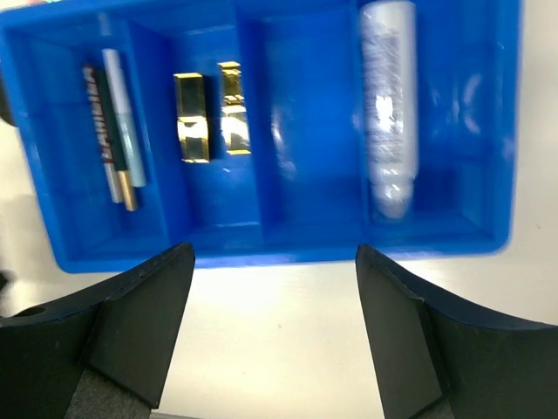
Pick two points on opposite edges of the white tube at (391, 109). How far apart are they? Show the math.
True span ≈ 3.7 cm
Edge pixels: (365, 110), (416, 109)
Apparent span = √((416 − 365)² + (110 − 109)²) = 51 px
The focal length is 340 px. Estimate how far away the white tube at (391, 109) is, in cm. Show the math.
Distance from the camera = focal length × true span ÷ apparent span = 340 × 3.7 ÷ 51 = 24.7 cm
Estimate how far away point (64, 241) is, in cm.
28.0
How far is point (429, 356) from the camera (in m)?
0.074
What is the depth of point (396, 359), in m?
0.096
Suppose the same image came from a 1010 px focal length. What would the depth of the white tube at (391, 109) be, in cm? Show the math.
Distance from the camera = focal length × true span ÷ apparent span = 1010 × 3.7 ÷ 51 = 73.3 cm
